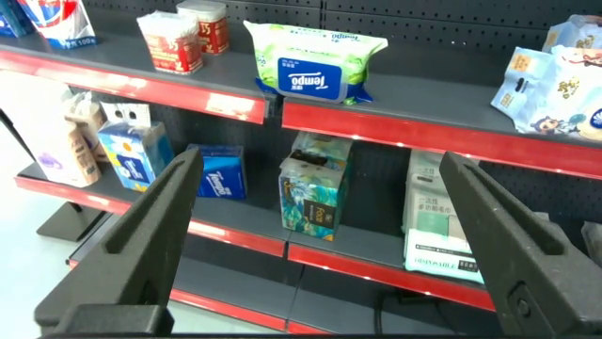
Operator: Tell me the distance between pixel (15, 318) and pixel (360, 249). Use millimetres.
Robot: Approximately 1297 mm.
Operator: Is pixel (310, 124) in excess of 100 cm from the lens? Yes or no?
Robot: No.
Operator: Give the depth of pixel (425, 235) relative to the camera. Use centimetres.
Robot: Approximately 70.2 cm.
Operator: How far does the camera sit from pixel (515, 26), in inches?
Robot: Approximately 23.4 in.
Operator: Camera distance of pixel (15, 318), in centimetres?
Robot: Approximately 114.8 cm.
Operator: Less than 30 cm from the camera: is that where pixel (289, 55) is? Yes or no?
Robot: No.
